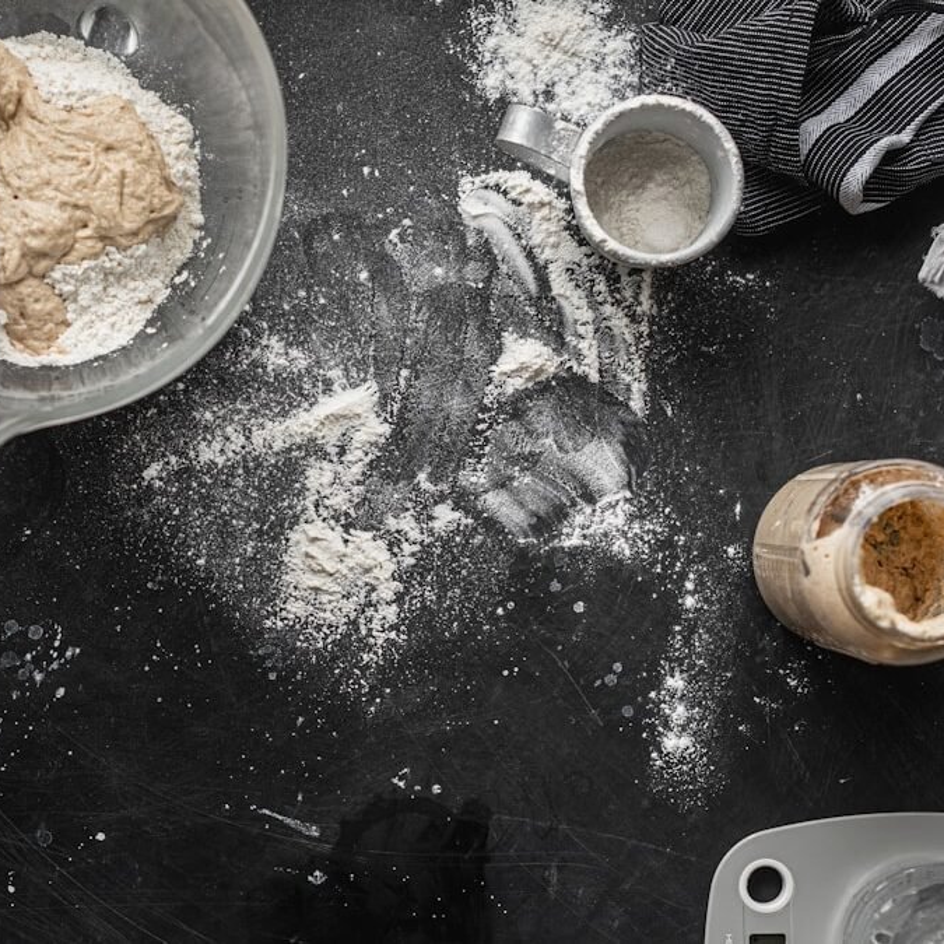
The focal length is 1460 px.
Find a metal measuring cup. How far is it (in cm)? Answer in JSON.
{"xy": [617, 123], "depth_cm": 61.8}
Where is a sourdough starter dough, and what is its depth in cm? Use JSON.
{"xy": [45, 192], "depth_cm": 59.4}
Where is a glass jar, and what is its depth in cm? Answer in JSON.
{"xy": [881, 560], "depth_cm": 59.5}
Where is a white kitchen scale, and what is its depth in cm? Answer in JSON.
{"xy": [913, 885], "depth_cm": 63.7}
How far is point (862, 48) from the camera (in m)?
0.634
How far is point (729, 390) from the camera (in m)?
0.658
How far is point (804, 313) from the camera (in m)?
0.658
